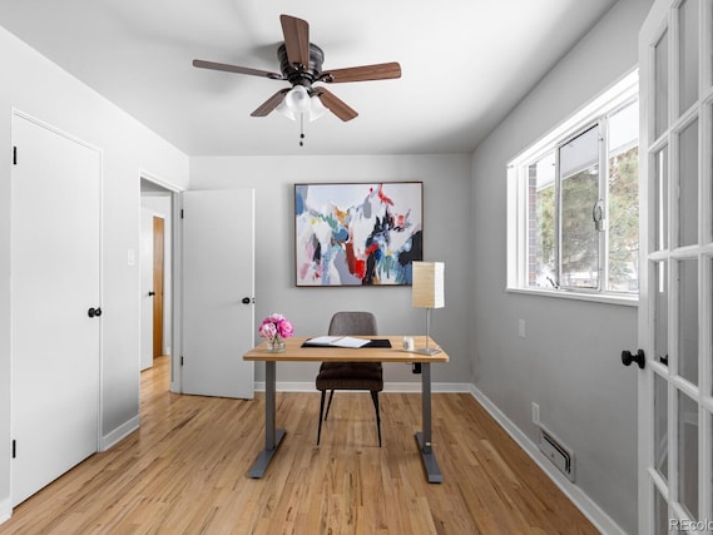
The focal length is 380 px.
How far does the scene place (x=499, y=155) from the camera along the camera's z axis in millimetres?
3210

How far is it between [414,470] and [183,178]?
337cm

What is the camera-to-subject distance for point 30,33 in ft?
6.26

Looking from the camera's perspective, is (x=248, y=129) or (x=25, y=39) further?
(x=248, y=129)

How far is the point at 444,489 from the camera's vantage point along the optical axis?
6.99ft

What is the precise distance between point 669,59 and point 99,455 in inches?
138

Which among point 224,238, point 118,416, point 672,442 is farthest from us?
point 224,238

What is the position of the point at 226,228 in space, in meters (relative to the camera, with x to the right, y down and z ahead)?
(-1.27, -0.38, 3.70)

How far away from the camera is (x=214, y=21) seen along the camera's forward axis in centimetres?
182

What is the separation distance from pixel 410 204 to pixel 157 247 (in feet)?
12.2

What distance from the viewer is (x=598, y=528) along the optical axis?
182 cm

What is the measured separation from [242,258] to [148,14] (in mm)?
2206

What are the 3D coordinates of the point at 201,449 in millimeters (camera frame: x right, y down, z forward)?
(-1072, 1252, 2618)

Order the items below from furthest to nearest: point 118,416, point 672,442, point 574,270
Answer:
point 118,416 > point 574,270 > point 672,442

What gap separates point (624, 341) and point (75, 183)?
314 cm

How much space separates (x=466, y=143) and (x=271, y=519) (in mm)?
3347

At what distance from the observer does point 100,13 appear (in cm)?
175

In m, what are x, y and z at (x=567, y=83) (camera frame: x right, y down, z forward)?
(1.16, -1.02, 2.14)

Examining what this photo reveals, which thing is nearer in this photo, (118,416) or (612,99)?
(612,99)

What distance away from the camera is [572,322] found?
2.10 meters

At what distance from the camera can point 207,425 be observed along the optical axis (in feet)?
9.93

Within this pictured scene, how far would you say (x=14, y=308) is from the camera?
1951mm
